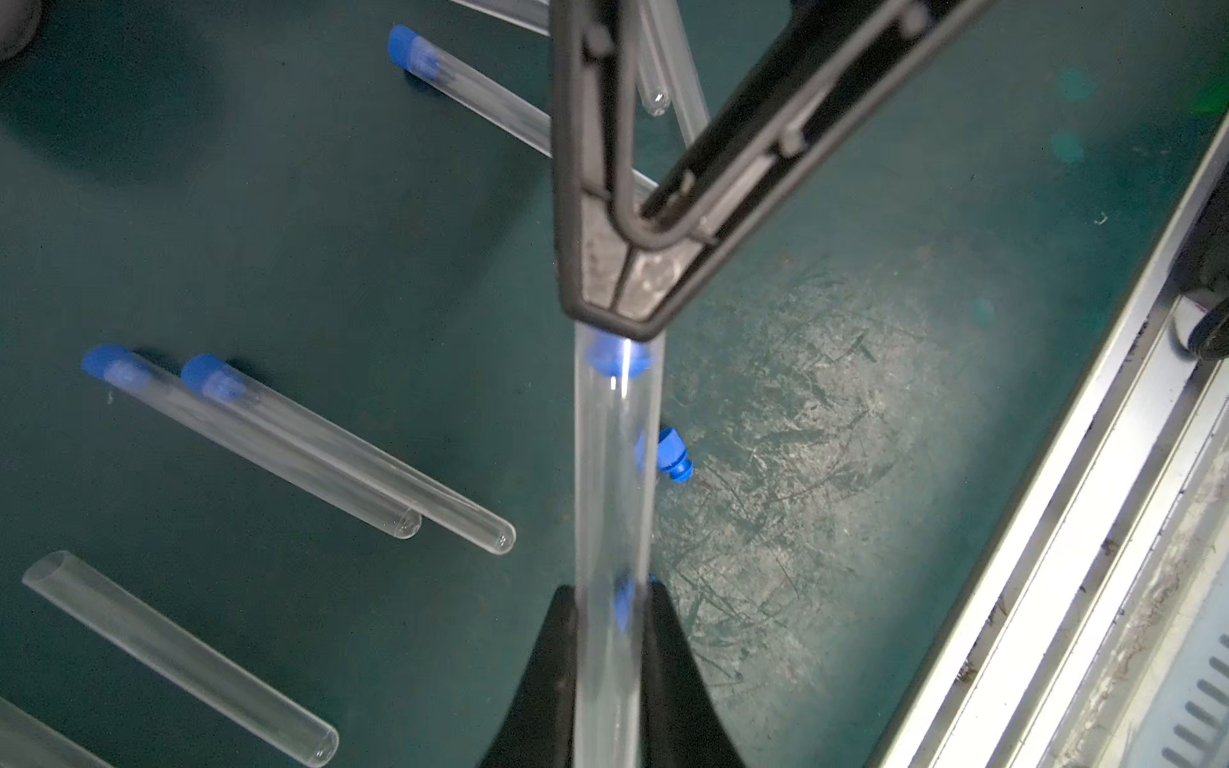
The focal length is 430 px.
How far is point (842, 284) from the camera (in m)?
0.197
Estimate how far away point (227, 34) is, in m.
0.200
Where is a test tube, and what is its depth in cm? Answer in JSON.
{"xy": [160, 657], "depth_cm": 19.0}
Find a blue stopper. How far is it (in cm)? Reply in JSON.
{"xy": [676, 465], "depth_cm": 18.3}
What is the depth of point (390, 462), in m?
0.193
